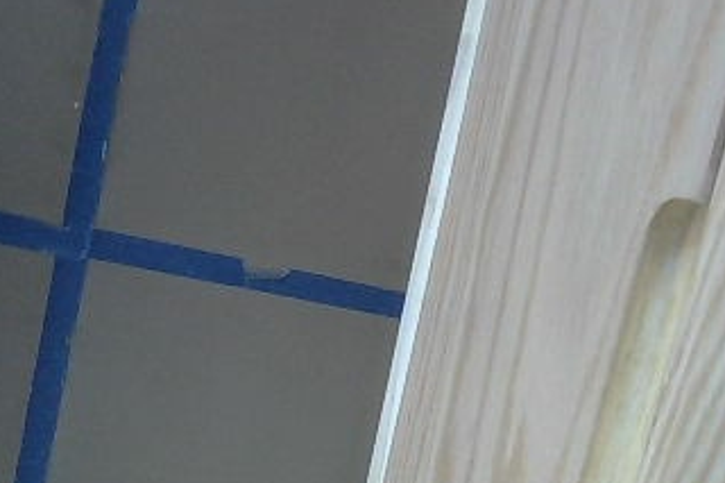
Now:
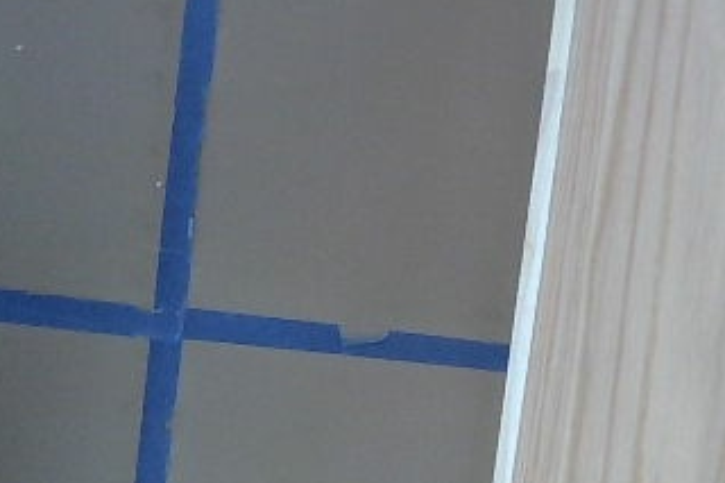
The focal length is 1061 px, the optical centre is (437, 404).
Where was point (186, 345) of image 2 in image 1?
[91, 265]
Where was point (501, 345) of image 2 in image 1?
[397, 293]
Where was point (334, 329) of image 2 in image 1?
[237, 263]
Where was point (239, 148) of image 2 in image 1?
[157, 78]
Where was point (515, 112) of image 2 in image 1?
[427, 72]
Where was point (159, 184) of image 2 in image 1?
[77, 105]
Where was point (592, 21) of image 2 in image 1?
out of view
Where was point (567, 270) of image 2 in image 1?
[462, 226]
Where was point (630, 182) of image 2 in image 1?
[524, 146]
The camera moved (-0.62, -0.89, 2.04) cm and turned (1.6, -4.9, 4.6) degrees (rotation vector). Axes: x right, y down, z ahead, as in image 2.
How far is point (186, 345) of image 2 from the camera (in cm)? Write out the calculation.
Same point in image 1: (91, 265)
Lens distortion: small
Without the rotation = (91, 265) rotated by (-1.6, 4.9, -4.6) degrees = (181, 322)
Parallax in y = 322 − 345 = -23 px
Pixels from centre = 322 − 404 = -82 px
Depth = (focal length × move down − pixels from centre × move ahead) ÷ parallax = (1061 × (-0.89) − (-82) × 2.04) ÷ (-23) = (-944.29 − (-167.28)) ÷ (-23) = -777.01 ÷ (-23) = 33.8 cm
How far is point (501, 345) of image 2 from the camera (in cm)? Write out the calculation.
Same point in image 1: (397, 293)
Lens distortion: small
Without the rotation = (397, 293) rotated by (-1.6, 4.9, -4.6) degrees = (480, 323)
Parallax in y = 323 − 345 = -22 px
Pixels from centre = 323 − 404 = -81 px
Depth = (focal length × move down − pixels from centre × move ahead) ÷ parallax = (1061 × (-0.89) − (-81) × 2.04) ÷ (-22) = (-944.29 − (-165.24)) ÷ (-22) = -779.05 ÷ (-22) = 35.4 cm
